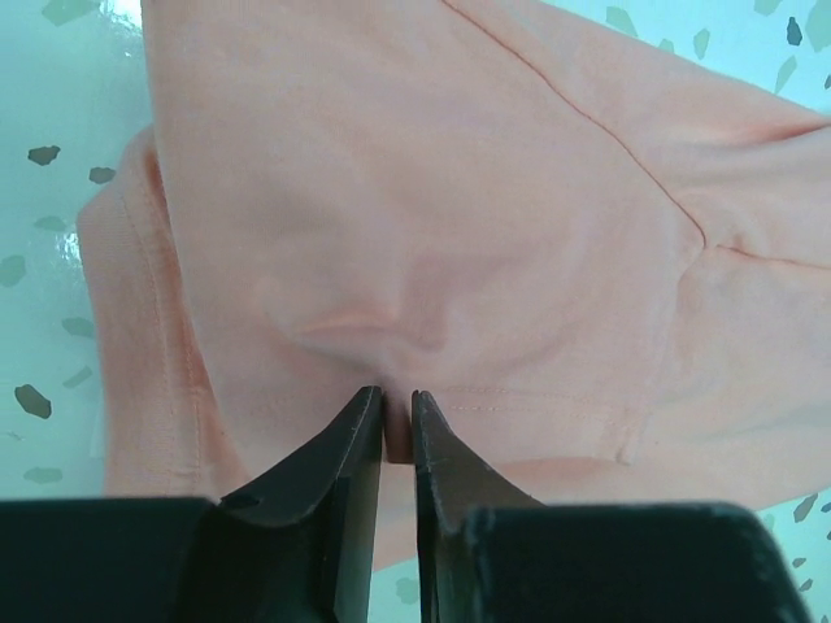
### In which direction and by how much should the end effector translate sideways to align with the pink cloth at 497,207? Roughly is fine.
Best guess: 4 cm right.

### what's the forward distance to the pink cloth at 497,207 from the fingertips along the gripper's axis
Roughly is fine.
8 cm along the approach axis.

